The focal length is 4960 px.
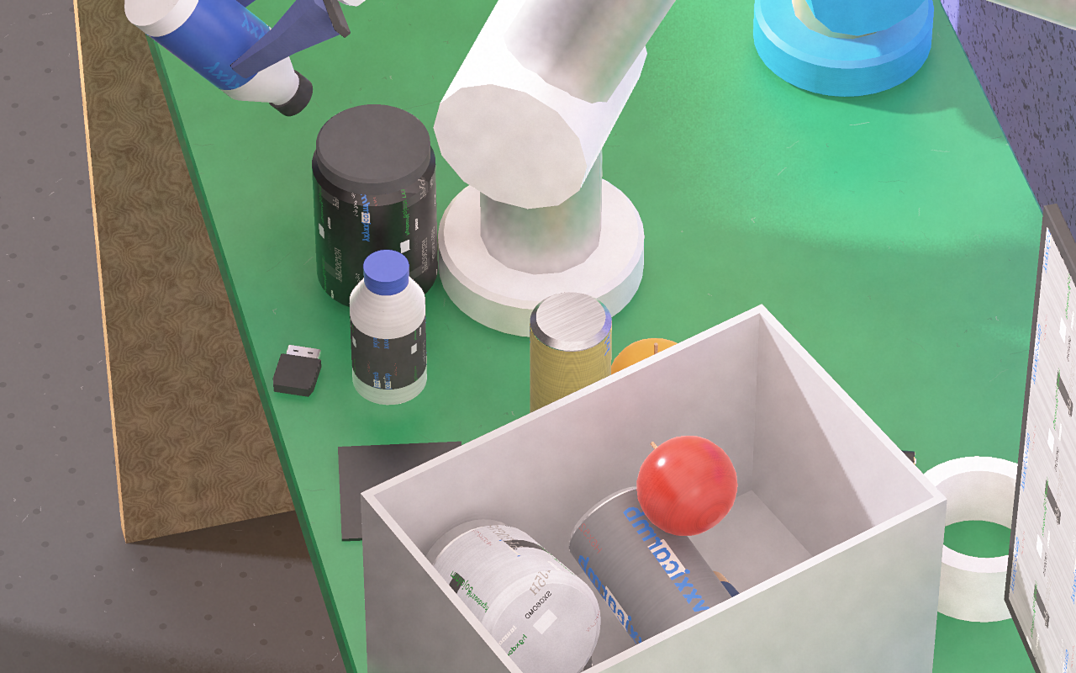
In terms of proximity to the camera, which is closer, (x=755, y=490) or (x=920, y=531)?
(x=920, y=531)

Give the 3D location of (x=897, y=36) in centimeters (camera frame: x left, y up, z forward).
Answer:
(-25.6, 21.4, 353.8)

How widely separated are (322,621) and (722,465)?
1.338 metres

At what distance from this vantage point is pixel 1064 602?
295.7 centimetres

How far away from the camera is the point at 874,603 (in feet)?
10.082

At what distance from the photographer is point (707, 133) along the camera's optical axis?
3519 millimetres

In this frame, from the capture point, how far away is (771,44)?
11.621 feet

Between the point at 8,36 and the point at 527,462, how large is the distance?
1.889 m

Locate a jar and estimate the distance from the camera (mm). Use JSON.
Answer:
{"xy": [373, 196], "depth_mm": 3315}

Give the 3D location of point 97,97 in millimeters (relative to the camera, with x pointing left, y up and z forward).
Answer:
(359, 195, 4040)

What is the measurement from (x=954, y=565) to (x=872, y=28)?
500mm

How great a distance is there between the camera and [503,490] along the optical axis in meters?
3.121

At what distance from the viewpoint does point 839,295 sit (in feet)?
11.175

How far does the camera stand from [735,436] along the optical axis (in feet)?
10.588

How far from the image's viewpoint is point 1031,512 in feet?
9.816

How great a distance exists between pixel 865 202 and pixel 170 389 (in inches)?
39.67

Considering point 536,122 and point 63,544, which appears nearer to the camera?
point 536,122

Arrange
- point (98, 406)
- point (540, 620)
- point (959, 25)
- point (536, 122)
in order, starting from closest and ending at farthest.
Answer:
point (540, 620), point (536, 122), point (959, 25), point (98, 406)
